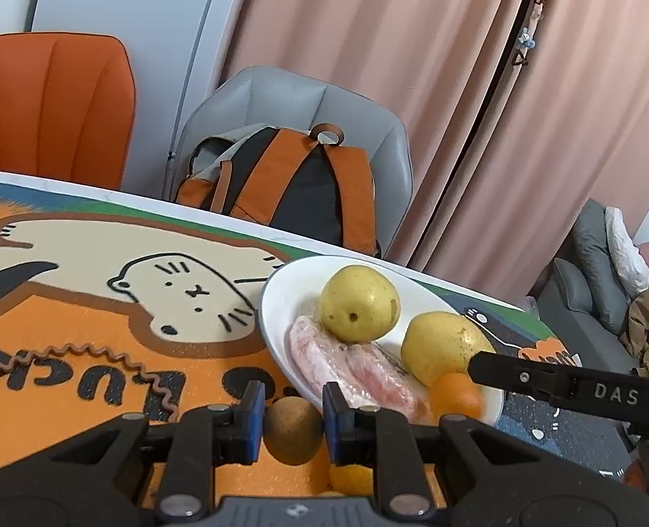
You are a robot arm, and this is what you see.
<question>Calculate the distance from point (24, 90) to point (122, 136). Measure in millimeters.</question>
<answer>That's roughly 289 millimeters.</answer>
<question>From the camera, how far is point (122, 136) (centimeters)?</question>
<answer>It's roughly 77.5 centimeters from the lens.</answer>
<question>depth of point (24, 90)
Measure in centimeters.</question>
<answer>That's 64.0 centimeters.</answer>
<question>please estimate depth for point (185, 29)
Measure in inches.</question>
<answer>The depth is 31.3 inches.</answer>
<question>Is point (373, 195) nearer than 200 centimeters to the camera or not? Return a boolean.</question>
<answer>true</answer>
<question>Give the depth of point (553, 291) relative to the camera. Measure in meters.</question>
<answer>Estimated at 1.870 meters.</answer>
